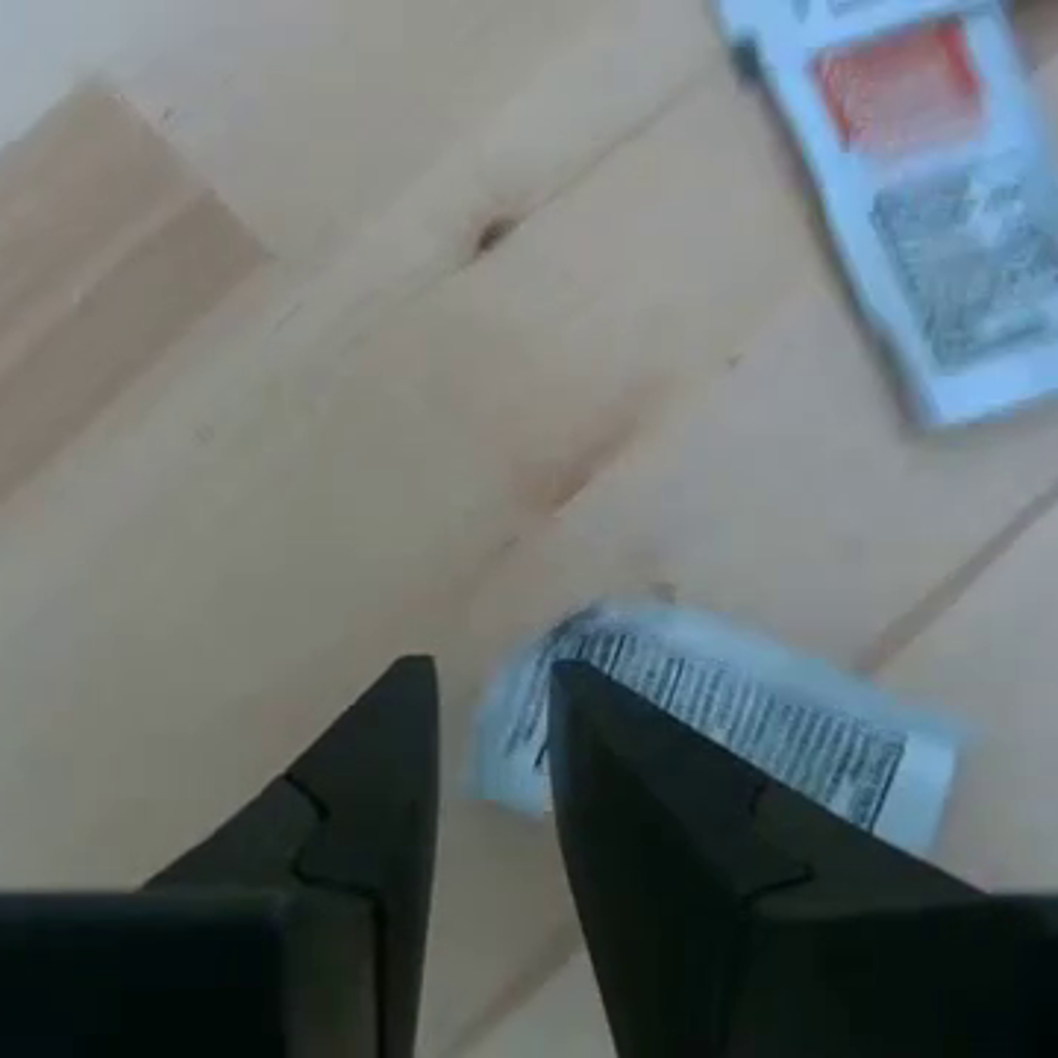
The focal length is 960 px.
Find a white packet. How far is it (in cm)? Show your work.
Pixel: (894, 77)
Endpoints: (828, 228), (1043, 132)
Apparent size = sqrt((1043 - 828)^2 + (228 - 132)^2) = 235 px
Real size ≈ 3.2 cm
Depth = focal length * real size / apparent size = 960 * 3.2 / 235 = 13.1 cm
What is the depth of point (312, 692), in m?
0.124
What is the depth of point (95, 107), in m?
0.131
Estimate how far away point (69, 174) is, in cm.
13.0
